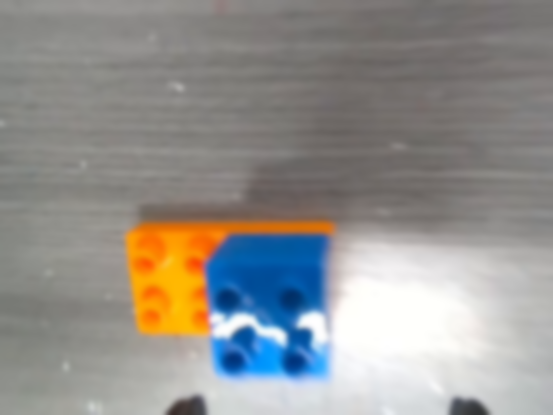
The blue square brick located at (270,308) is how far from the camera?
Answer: about 11.7 cm
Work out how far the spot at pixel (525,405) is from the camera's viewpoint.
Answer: about 14.0 cm
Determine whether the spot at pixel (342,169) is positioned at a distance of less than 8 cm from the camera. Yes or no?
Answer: no
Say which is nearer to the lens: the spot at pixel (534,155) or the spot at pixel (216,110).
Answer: the spot at pixel (534,155)
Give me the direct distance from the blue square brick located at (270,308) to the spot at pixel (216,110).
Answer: about 5.7 cm
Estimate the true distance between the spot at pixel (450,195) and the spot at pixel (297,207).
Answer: about 4.6 cm
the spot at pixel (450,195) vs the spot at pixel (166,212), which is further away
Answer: the spot at pixel (166,212)
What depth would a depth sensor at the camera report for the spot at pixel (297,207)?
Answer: about 14.0 cm
